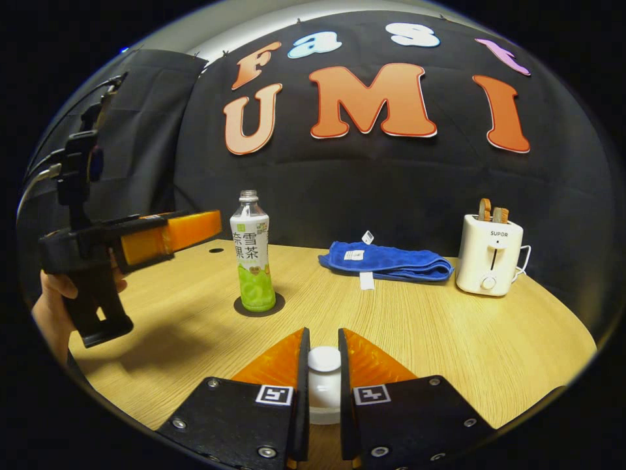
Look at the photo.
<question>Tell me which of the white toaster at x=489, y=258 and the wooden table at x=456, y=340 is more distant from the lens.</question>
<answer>the white toaster</answer>
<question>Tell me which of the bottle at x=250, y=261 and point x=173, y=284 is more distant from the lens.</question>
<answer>point x=173, y=284</answer>
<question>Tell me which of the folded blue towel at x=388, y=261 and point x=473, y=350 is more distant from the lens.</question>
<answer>the folded blue towel at x=388, y=261</answer>
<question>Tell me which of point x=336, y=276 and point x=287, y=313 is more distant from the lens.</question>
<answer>point x=336, y=276</answer>
